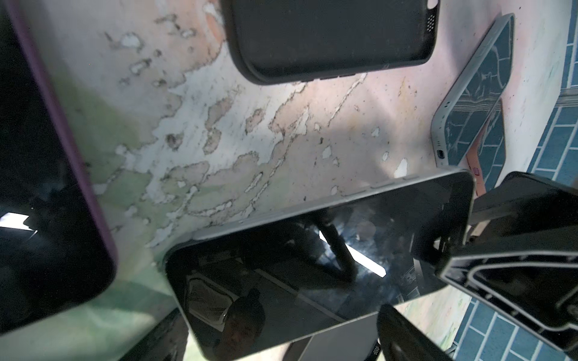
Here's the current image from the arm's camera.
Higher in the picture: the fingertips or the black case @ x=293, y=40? the black case @ x=293, y=40
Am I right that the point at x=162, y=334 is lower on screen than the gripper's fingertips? yes
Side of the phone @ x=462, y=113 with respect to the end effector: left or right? right
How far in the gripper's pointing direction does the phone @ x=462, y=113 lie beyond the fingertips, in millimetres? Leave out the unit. 136
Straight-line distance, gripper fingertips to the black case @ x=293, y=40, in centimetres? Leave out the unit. 12
